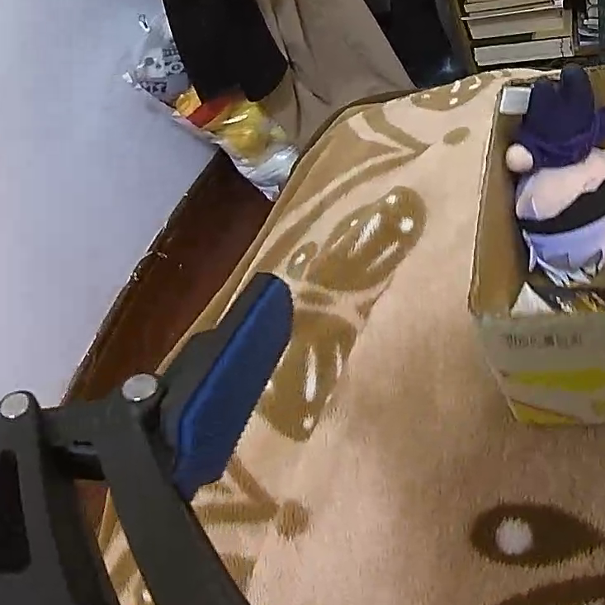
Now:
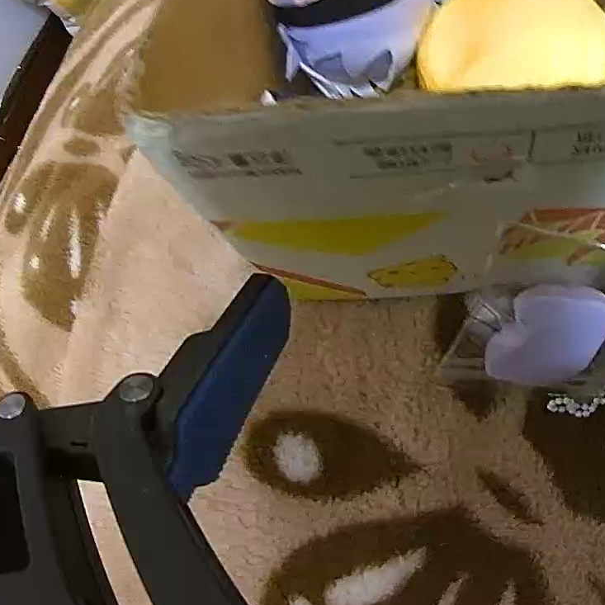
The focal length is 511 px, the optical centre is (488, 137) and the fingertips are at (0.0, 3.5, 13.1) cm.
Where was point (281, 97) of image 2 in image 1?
[535, 288]
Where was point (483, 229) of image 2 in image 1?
out of view
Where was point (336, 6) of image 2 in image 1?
[566, 220]
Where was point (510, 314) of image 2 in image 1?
out of view
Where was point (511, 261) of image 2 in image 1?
out of view
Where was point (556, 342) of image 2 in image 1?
out of view
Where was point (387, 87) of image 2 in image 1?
[593, 272]
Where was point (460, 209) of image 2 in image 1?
out of view
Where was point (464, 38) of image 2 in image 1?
out of view
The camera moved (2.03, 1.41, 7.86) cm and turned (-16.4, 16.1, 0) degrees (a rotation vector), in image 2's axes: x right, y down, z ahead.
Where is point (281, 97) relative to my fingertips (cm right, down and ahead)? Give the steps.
Match in image 1: (535, 288)
Lens distortion: too large to triangulate
Depth by eye ~ 17.0 cm
Right of the camera ~ -7.3 cm
Down from the camera ~ -1.4 cm
From the fingertips = (right, down, depth) - fingertips = (-7.3, -1.4, 17.0) - (0.0, 3.5, 13.1) = (-7.3, -4.9, 3.9) cm
Would the fingertips close on that exact spot? no
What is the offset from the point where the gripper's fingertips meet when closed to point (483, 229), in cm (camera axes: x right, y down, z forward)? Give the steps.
Match in image 1: out of view, so can't triangulate
Depth by eye ~ 12.3 cm
Right of the camera = (x - centre x) * depth / focal length = (483 - 488) * 12.3 / 511 = -0.1 cm
Down from the camera = (y - centre y) * depth / focal length = (229 - 137) * 12.3 / 511 = 2.2 cm
From the fingertips = (right, down, depth) - fingertips = (-0.1, 2.2, 12.3) - (0.0, 3.5, 13.1) = (-0.1, -1.3, -0.8) cm
Would the fingertips close on that exact spot? maybe
